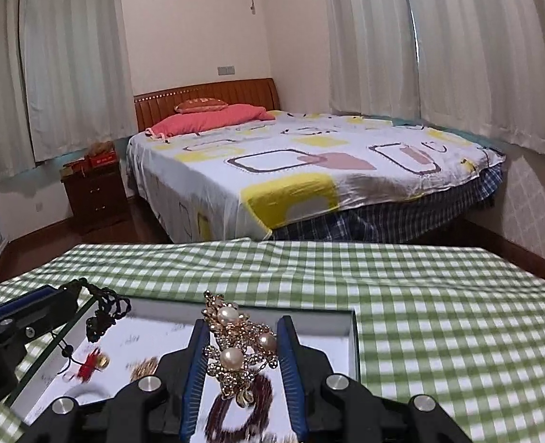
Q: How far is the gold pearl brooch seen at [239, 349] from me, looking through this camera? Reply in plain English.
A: The distance from the camera to the gold pearl brooch seen at [239, 349] is 0.4 ft.
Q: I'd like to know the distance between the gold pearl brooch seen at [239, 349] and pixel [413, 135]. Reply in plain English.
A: Between the gold pearl brooch seen at [239, 349] and pixel [413, 135], the distance is 4.7 ft.
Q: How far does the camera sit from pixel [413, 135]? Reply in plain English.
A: Pixel [413, 135] is at a depth of 4.2 ft.
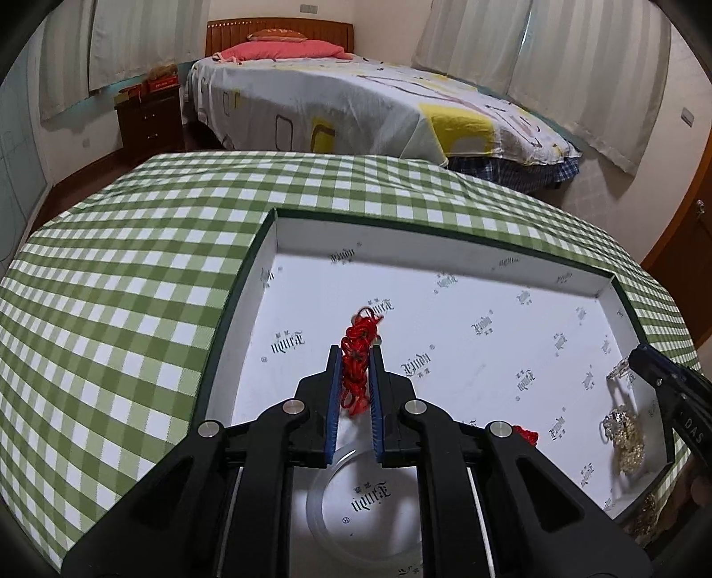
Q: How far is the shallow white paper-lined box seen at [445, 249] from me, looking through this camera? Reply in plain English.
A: The distance from the camera to the shallow white paper-lined box seen at [445, 249] is 0.6 ft.
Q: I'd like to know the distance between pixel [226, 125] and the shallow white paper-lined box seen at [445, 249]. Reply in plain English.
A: Between pixel [226, 125] and the shallow white paper-lined box seen at [445, 249], the distance is 3.9 ft.
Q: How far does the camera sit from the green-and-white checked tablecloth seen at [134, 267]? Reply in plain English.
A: The green-and-white checked tablecloth seen at [134, 267] is at a depth of 0.5 ft.
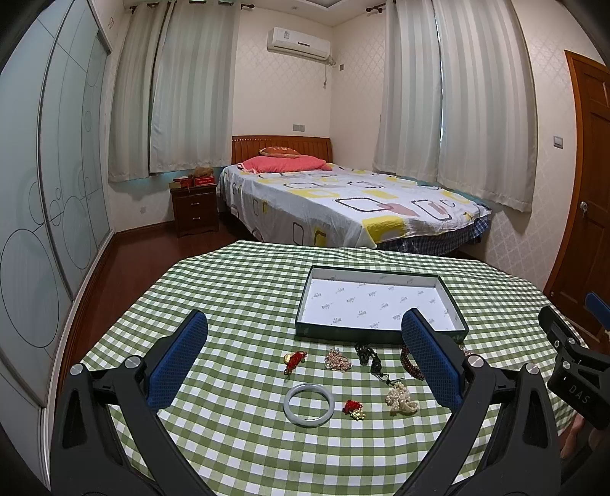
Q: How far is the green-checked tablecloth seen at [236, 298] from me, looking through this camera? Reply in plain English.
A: The distance from the camera to the green-checked tablecloth seen at [236, 298] is 1.6 ft.
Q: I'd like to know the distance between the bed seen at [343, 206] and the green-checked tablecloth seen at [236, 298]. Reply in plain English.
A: Between the bed seen at [343, 206] and the green-checked tablecloth seen at [236, 298], the distance is 2.1 ft.
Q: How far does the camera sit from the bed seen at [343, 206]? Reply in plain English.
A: The bed seen at [343, 206] is at a depth of 3.2 ft.
